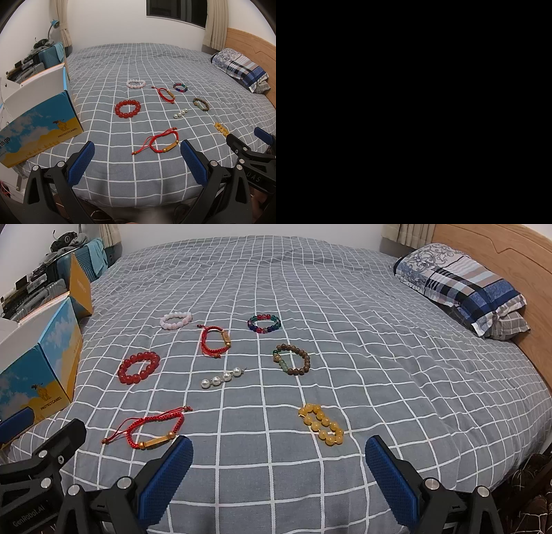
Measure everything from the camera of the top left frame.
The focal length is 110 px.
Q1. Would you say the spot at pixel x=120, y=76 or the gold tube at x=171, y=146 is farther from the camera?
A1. The spot at pixel x=120, y=76.

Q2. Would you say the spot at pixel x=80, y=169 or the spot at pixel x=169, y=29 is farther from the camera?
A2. The spot at pixel x=169, y=29.

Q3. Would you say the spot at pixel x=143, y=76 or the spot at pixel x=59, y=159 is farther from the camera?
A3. The spot at pixel x=143, y=76.

